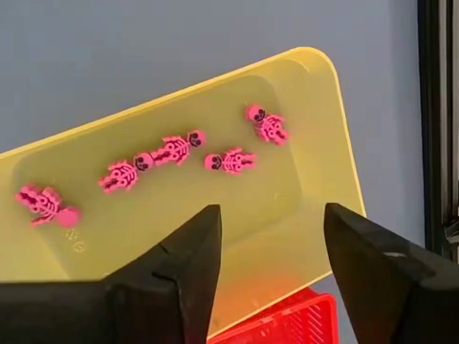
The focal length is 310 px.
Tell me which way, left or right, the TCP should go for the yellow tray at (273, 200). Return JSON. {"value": "right"}
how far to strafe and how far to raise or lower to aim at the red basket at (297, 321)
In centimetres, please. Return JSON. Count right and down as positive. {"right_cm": 2.7, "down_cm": 11.3}
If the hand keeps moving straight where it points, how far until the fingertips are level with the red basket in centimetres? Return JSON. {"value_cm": 6.5}
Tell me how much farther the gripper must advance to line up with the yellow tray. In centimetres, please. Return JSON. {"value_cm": 11.3}
